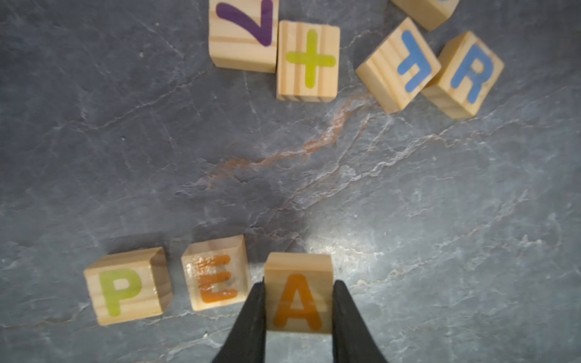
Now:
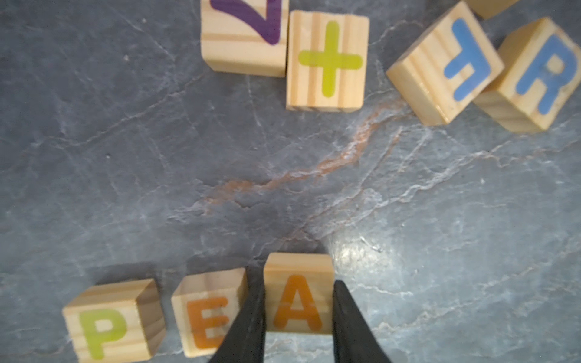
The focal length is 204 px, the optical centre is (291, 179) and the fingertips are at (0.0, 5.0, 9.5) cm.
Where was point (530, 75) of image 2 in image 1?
[460, 73]
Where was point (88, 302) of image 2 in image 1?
[107, 264]
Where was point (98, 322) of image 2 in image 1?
[116, 281]
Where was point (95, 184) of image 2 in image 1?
[111, 163]
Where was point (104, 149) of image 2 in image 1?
[120, 132]
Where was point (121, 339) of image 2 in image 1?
[136, 296]
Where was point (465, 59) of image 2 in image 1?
[412, 60]
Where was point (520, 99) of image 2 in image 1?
[454, 91]
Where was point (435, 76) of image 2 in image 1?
[391, 73]
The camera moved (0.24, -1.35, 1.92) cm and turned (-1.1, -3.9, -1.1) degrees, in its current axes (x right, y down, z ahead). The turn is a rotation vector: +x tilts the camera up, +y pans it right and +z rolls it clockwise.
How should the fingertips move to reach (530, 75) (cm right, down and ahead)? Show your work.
Match in image 1: (460, 73)
Lens distortion: small
Corrected for the turn = (460, 73) rotated by (1.1, 3.9, 1.1) degrees = (489, 65)
Parallax in x = 489 - 530 = -41 px
Pixels from centre = 489 - 291 = 198 px
Depth = (focal length * move right - pixels from centre * move ahead) / parallax = (204 * 0.24 - 198 * 1.92) / (-41) = (48.96 - 380.16) / (-41) = -331.2 / (-41) = 8.1 cm
Right of the camera: about 9.5 cm
Down from the camera: about -3.9 cm
Offset = (right, down, depth) - fingertips = (9.5, -3.9, 8.1) - (0.0, 5.0, 9.5) = (9.5, -8.9, -1.4) cm
Between the fingers? no
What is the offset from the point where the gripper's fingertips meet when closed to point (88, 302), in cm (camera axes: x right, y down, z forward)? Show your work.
Match in image 1: (107, 264)
Lens distortion: small
Corrected for the turn = (107, 264) rotated by (1.1, 3.9, 1.1) degrees = (131, 252)
Parallax in y = 252 - 302 = -50 px
Pixels from centre = 252 - 179 = 73 px
Depth = (focal length * move down - pixels from centre * move ahead) / parallax = (204 * (-1.35) - 73 * 1.92) / (-50) = (-275.4 - 140.16) / (-50) = -415.56 / (-50) = 8.3 cm
Right of the camera: about -8.3 cm
Down from the camera: about 4.7 cm
Offset = (right, down, depth) - fingertips = (-8.3, 4.7, 8.3) - (0.0, 5.0, 9.5) = (-8.3, -0.3, -1.2) cm
Between the fingers? no
